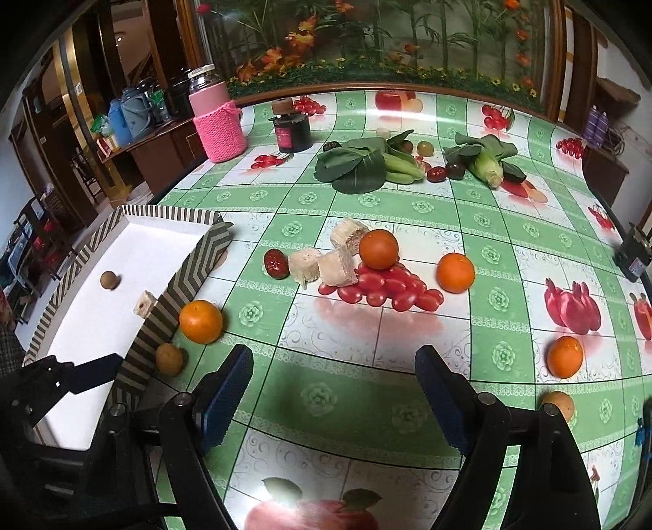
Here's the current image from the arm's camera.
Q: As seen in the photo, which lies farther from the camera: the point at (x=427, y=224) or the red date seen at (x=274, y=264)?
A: the point at (x=427, y=224)
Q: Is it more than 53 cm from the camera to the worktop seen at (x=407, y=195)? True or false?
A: false
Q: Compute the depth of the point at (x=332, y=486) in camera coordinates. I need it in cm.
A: about 11 cm
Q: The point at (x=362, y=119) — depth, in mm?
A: about 407 mm
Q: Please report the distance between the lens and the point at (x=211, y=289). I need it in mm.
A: about 209 mm
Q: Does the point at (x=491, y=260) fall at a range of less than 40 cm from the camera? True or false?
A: true
